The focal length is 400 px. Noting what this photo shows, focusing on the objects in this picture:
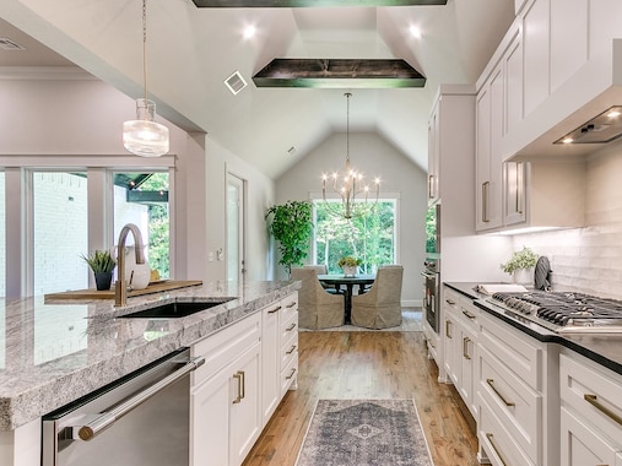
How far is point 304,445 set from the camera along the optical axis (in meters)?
2.44

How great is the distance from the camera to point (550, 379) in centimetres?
133

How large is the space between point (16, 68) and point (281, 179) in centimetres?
445

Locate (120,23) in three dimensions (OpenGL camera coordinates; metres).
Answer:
(-1.21, 1.33, -2.73)

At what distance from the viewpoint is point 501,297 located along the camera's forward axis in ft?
7.12

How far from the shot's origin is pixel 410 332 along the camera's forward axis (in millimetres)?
5584

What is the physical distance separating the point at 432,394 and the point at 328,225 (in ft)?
17.5

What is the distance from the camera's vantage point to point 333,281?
623 centimetres

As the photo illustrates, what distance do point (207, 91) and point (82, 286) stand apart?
113 inches

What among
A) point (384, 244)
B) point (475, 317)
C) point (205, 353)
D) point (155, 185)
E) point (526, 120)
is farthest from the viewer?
point (384, 244)

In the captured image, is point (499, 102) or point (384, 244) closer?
point (499, 102)

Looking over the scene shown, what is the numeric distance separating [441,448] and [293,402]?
123cm

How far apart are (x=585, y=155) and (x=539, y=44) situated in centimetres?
71

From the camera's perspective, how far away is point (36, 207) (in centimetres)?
500

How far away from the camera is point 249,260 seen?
632 cm

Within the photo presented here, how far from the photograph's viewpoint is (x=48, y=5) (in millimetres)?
2257

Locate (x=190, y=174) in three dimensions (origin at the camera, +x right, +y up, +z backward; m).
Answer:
(-1.27, 0.62, -4.45)

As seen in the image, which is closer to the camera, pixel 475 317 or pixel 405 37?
pixel 475 317

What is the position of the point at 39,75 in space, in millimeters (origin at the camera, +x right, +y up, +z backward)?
(-3036, 1766, -4863)

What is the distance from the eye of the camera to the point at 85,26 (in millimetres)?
2507

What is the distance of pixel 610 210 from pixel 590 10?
3.32ft

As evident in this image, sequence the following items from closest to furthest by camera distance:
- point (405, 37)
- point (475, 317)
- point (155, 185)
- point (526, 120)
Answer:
point (526, 120)
point (475, 317)
point (405, 37)
point (155, 185)

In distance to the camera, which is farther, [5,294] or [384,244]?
[384,244]
